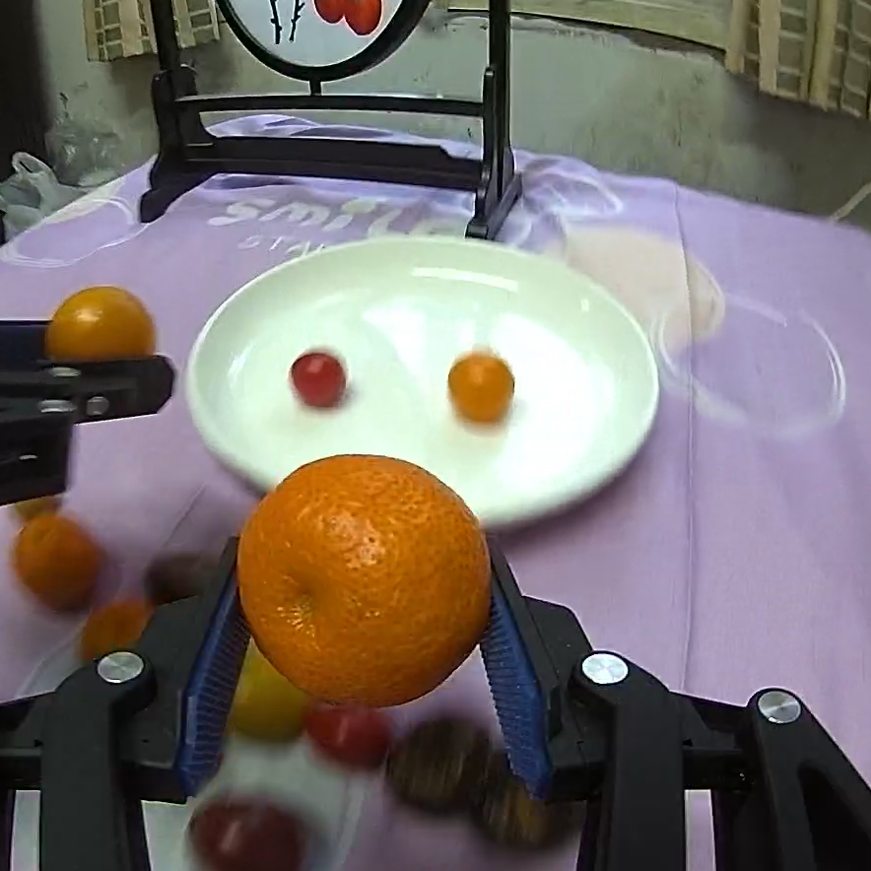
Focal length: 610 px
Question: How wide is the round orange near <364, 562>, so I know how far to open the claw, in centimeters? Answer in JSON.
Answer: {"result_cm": 4.1}

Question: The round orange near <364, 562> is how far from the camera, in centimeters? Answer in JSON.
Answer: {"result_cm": 8.8}

